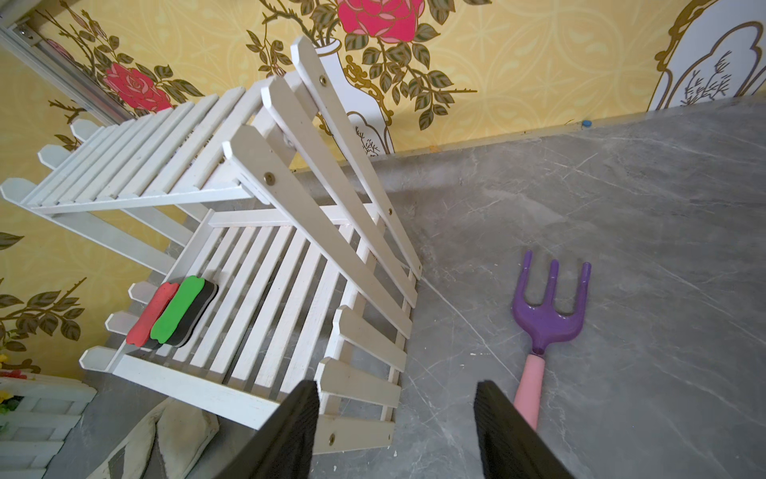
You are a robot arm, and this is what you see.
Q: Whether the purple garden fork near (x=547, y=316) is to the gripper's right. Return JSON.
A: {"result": true}
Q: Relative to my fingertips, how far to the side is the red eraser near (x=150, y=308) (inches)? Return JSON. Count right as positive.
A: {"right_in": -11.2}
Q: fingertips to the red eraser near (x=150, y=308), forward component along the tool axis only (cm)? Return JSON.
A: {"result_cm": 18.4}
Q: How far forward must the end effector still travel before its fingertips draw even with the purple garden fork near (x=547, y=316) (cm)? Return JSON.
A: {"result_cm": 17.9}
